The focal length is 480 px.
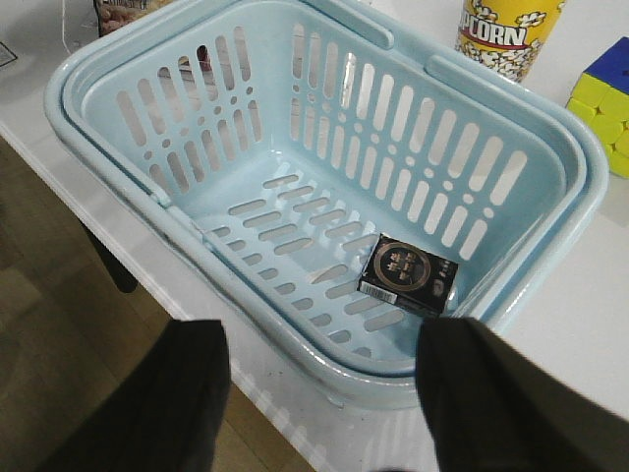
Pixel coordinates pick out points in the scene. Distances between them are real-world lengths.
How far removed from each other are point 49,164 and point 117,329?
82.3 centimetres

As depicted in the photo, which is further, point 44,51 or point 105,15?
point 44,51

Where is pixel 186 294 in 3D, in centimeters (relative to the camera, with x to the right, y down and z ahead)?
(-11.1, 6.2, 43.0)

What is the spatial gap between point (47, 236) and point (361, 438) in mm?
1299

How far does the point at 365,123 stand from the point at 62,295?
1154mm

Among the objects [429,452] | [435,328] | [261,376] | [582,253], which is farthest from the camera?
[582,253]

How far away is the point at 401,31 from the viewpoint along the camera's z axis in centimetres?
35.0

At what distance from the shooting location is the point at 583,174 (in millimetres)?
279

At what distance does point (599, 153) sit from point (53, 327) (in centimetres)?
129.3

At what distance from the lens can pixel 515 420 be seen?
80 millimetres

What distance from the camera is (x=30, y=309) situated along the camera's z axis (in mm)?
1267

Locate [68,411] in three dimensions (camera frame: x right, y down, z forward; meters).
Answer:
(-0.560, 0.430, 1.125)

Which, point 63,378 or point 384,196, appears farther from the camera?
point 63,378

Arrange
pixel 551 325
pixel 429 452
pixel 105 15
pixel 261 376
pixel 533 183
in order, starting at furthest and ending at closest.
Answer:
1. pixel 105 15
2. pixel 551 325
3. pixel 261 376
4. pixel 429 452
5. pixel 533 183

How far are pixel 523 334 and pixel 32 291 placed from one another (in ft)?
4.178

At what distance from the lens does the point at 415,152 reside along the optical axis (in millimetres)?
394

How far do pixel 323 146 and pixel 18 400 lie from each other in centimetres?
107.6

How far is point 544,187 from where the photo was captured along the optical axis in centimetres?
31.4

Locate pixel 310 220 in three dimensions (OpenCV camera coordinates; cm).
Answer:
(-0.1, -0.4, 47.2)

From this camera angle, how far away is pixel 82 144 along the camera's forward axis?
284 millimetres

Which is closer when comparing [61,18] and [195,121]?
[195,121]

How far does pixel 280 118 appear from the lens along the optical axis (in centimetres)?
48.8

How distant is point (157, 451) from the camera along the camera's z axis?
0.241 feet
